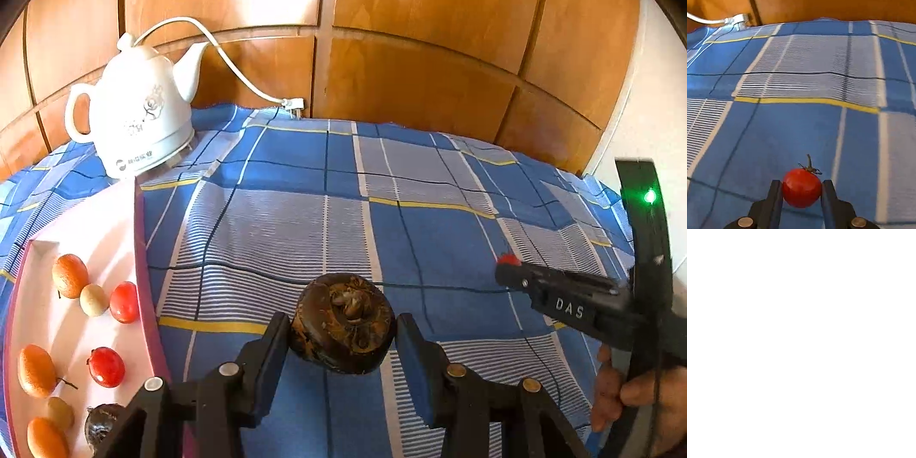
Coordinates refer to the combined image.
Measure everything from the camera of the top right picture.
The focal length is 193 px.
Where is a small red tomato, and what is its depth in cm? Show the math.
Location: (801, 188)
Edge pixels: (790, 170), (817, 199)
Apparent size = √((817 - 790)² + (199 - 170)²) = 40 px
Actual size ≈ 2.5 cm
Depth = focal length × actual size / apparent size = 193 × 2.5 / 40 = 12.1 cm
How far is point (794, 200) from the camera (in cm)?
11.1
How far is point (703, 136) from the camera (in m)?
0.20
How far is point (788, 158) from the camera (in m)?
0.17
